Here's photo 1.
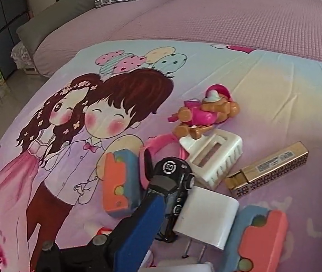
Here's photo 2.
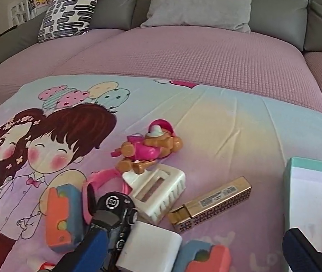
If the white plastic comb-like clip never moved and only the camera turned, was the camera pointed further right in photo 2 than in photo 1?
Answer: yes
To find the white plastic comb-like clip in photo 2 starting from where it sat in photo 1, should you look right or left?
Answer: left
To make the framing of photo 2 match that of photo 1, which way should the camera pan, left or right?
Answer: left
